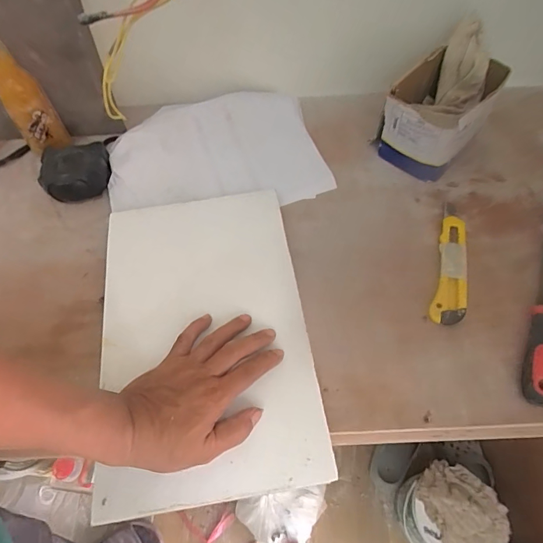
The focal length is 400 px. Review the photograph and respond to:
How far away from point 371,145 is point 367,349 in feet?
0.980

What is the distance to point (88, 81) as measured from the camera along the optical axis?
1.765 ft

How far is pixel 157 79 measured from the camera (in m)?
0.550

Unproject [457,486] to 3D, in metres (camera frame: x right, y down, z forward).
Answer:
(0.390, 0.451, 0.836)

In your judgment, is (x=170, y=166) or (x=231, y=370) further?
(x=170, y=166)

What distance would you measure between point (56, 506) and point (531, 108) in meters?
1.376

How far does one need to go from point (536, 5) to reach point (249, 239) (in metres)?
0.451

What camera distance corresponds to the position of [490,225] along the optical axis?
50.3 cm

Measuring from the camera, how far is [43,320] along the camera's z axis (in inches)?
17.76

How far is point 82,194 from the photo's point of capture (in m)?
0.525

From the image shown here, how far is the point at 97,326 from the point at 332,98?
0.476 meters

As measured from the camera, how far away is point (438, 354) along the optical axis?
1.383 ft

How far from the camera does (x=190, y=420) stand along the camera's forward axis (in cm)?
34.4

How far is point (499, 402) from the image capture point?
1.288 feet

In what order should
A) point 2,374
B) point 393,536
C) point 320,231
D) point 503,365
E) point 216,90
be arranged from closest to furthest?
point 2,374
point 503,365
point 320,231
point 216,90
point 393,536

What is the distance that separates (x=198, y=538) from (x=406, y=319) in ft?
2.891

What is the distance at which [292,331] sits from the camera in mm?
422

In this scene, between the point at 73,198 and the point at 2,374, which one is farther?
the point at 73,198

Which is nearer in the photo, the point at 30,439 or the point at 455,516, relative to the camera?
the point at 30,439

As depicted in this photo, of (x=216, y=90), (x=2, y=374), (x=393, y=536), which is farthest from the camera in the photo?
(x=393, y=536)

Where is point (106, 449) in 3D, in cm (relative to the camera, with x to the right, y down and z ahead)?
(-13.0, 14.0, 31.5)

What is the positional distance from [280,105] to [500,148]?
32.2cm

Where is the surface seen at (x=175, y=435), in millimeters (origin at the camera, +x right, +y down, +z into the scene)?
(-82, 140, 341)
